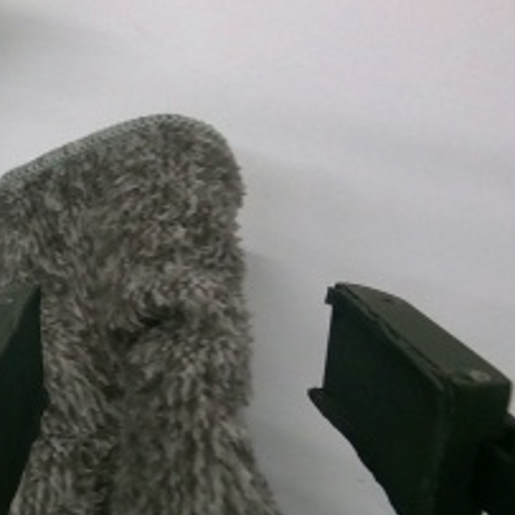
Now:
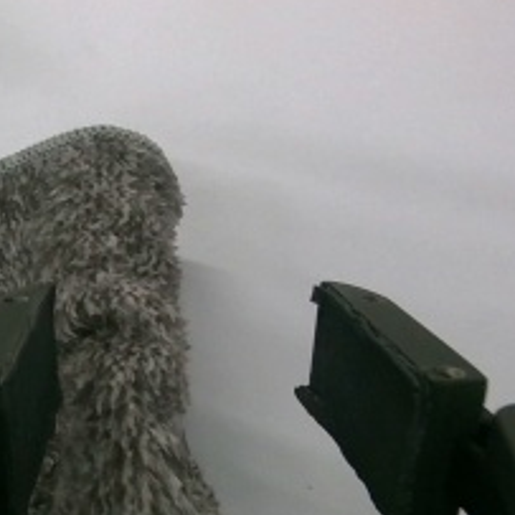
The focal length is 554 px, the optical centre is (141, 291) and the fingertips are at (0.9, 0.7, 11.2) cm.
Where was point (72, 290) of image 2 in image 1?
[140, 280]
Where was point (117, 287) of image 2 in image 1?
[186, 279]
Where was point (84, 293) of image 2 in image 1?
[153, 283]
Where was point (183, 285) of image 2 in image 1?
[247, 277]
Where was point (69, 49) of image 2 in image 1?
[139, 37]
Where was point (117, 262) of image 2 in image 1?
[185, 253]
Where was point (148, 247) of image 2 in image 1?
[214, 239]
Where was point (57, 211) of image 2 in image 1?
[122, 201]
